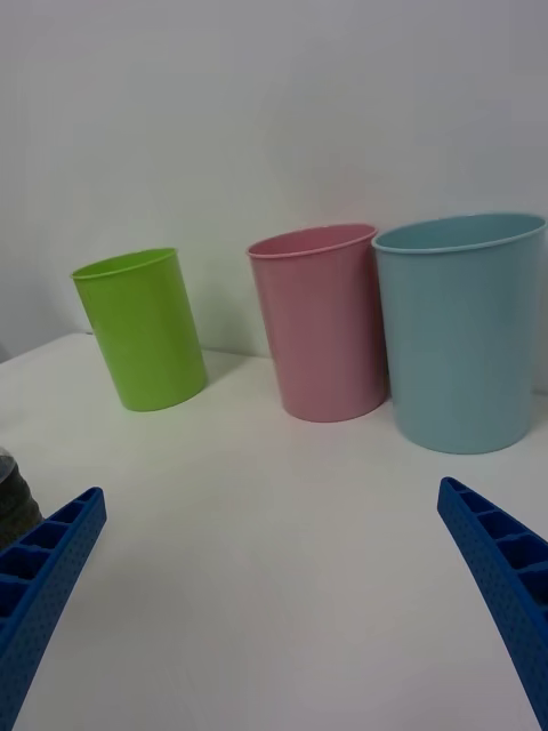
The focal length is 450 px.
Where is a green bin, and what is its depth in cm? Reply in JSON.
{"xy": [143, 321], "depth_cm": 65.0}
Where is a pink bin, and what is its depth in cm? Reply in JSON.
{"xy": [320, 308], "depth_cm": 51.7}
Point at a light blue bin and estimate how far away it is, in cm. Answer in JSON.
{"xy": [459, 318], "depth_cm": 42.2}
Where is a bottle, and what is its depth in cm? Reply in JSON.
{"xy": [17, 511], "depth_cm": 38.4}
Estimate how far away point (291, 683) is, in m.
0.300
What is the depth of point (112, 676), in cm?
32.6
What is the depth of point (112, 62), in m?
0.725
